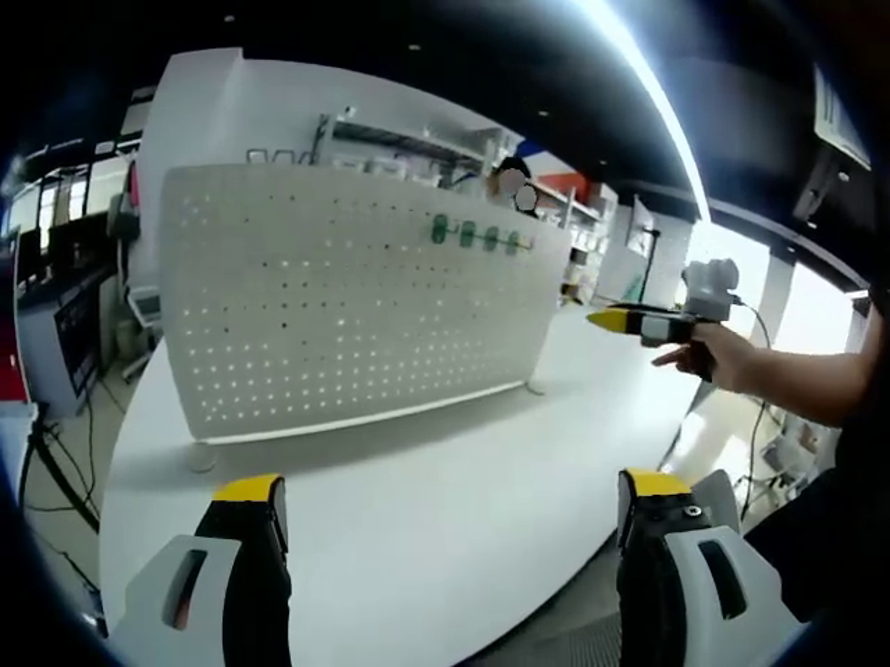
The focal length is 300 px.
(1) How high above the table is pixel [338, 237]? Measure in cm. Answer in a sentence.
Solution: Its height is 28.9 cm.
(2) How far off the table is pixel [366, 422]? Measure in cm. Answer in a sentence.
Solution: It's 0.0 cm up.
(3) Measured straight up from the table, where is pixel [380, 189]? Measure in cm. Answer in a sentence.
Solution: Its height is 35.5 cm.
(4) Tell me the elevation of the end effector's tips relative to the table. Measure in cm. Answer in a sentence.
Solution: The tips are 23.2 cm up.
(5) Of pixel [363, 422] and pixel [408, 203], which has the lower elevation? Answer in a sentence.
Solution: Pixel [363, 422] is lower.
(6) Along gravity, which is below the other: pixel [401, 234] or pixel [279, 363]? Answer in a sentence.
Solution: It's pixel [279, 363].
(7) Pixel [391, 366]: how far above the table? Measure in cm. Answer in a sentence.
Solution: Its height is 10.2 cm.
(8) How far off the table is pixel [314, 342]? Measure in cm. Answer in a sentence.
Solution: It's 15.4 cm up.
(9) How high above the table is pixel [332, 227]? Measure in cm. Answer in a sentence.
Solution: Its height is 30.2 cm.
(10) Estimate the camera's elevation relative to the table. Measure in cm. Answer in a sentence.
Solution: The camera is at 32.6 cm.
